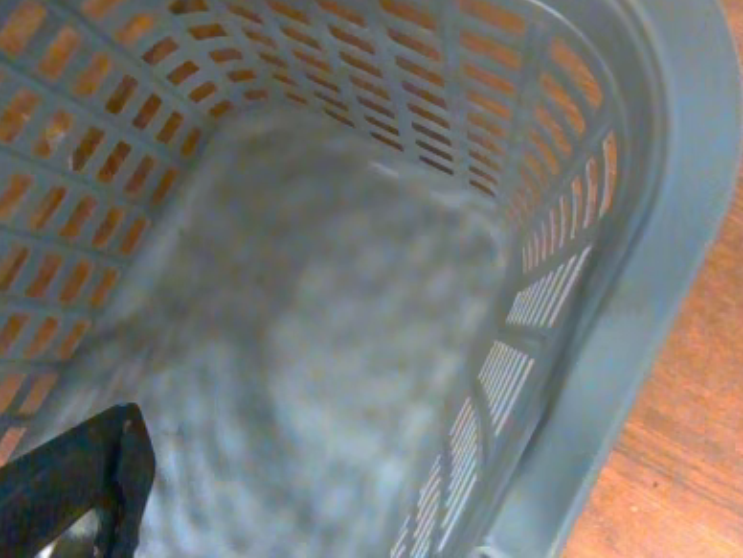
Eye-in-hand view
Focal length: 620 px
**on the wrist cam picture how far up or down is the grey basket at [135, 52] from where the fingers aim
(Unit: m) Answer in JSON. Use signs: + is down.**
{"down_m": -0.004}

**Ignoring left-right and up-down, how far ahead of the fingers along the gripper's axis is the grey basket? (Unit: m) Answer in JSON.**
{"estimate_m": 0.267}

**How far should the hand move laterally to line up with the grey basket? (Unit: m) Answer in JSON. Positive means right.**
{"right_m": -0.177}

